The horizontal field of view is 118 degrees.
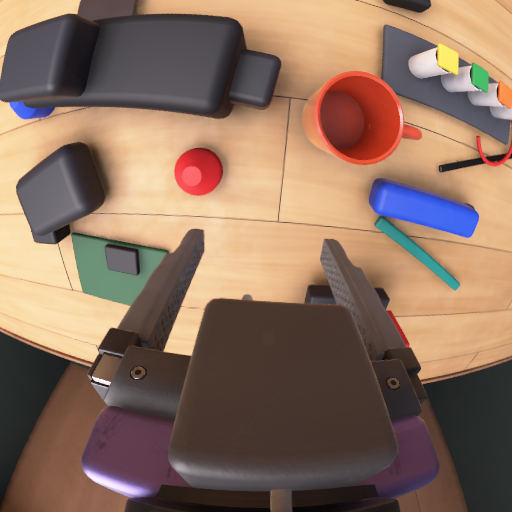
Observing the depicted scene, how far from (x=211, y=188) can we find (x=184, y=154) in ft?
0.15

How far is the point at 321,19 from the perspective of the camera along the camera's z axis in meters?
0.17

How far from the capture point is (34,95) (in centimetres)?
10.8

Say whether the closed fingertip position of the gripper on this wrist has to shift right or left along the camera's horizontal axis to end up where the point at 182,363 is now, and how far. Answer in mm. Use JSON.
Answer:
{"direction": "left", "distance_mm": 24}

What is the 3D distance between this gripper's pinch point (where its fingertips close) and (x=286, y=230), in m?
0.13

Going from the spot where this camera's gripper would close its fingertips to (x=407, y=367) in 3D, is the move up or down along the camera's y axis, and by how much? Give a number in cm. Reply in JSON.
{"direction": "down", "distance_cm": 4.6}

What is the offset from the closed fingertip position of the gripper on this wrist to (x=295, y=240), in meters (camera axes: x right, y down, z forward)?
(0.042, -0.011, 0.127)

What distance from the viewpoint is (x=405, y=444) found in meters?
0.04

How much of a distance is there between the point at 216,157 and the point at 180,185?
0.05 meters

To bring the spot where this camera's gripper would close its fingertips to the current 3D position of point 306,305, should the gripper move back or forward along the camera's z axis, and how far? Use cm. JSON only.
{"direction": "back", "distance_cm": 11.8}

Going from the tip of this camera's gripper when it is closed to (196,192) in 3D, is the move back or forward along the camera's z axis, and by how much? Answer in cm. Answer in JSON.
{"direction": "forward", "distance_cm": 8.1}

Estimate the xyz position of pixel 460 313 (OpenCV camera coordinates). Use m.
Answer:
(0.391, 0.110, 0.356)

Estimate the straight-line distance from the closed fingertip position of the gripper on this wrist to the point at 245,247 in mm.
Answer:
135

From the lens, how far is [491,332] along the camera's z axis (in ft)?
1.29

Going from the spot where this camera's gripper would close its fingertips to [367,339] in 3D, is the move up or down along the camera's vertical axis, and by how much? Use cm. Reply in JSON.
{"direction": "down", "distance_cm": 4.1}

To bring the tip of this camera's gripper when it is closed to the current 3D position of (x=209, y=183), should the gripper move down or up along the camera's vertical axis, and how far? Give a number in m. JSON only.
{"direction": "up", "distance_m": 0.066}

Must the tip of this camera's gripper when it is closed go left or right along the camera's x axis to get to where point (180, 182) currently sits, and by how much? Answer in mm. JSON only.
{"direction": "left", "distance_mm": 83}

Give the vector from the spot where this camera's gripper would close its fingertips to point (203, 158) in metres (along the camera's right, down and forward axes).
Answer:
(-0.057, -0.089, 0.062)

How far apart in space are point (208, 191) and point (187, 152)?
47 mm

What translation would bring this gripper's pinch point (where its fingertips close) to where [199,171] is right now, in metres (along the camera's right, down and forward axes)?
(-0.059, -0.073, 0.058)
